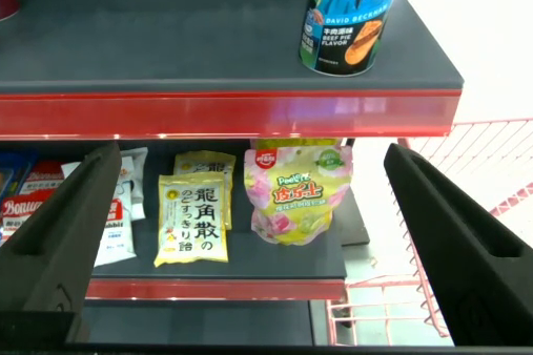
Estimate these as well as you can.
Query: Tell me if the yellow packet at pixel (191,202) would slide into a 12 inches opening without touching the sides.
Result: yes
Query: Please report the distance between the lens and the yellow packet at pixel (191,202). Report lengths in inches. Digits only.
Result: 28.6
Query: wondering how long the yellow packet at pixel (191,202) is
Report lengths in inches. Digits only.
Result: 7.4
